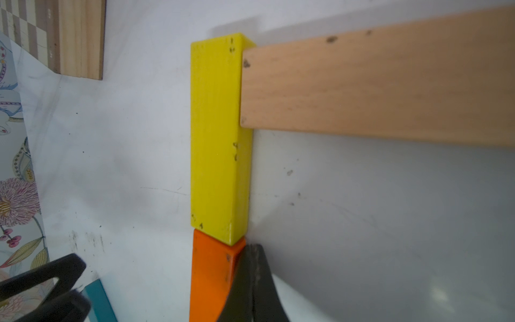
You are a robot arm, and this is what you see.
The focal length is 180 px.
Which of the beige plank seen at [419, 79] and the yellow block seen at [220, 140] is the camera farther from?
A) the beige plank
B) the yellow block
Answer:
B
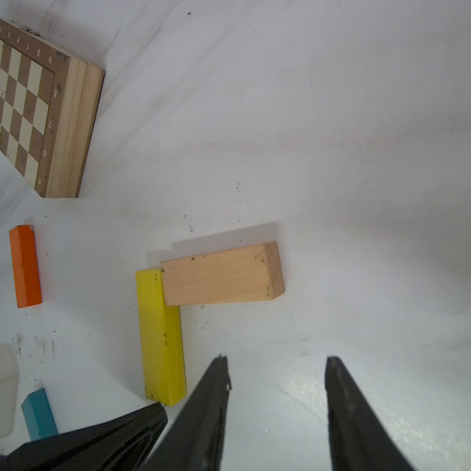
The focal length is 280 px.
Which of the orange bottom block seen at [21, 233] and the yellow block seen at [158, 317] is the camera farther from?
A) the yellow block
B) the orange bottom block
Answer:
B
